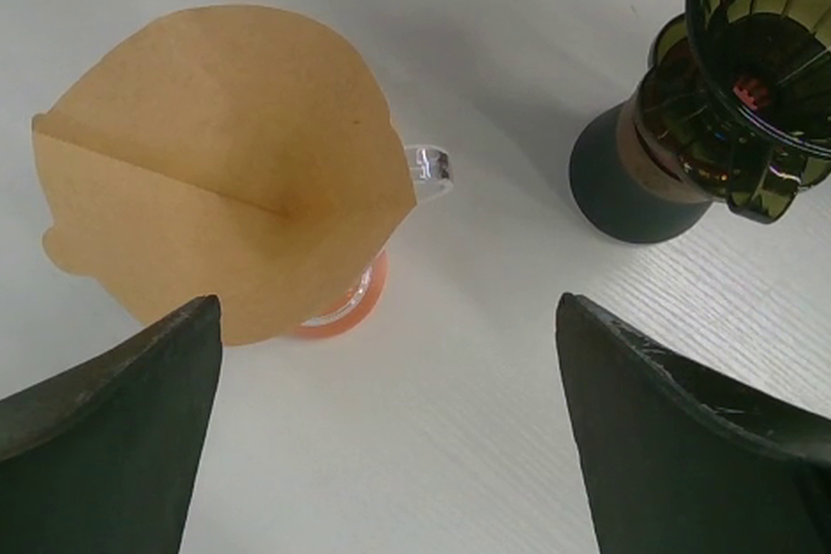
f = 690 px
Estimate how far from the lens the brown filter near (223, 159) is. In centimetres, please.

25.5

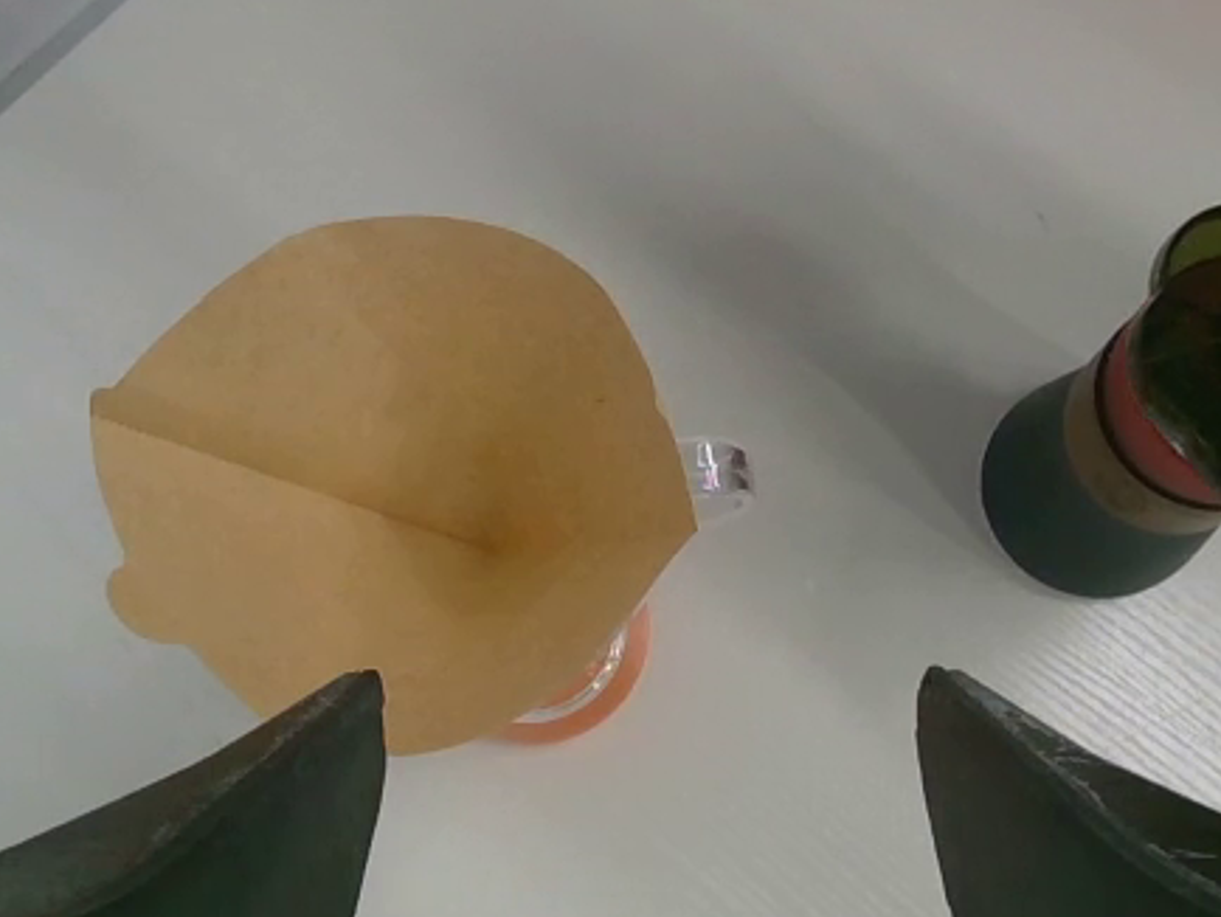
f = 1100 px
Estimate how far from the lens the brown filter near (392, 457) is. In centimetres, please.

25.7

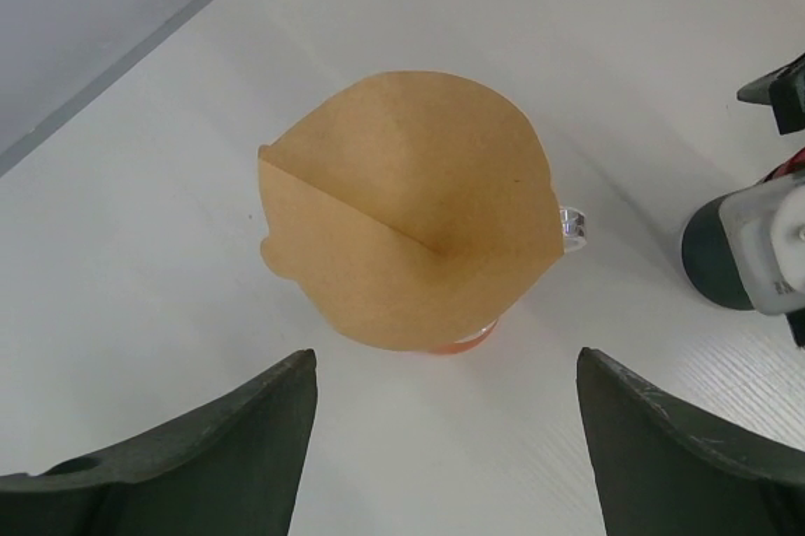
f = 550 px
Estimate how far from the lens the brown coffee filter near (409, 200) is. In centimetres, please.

25.5

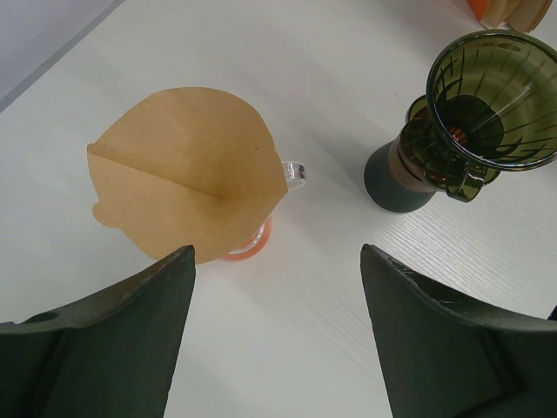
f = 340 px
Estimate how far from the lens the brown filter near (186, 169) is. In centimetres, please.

24.2

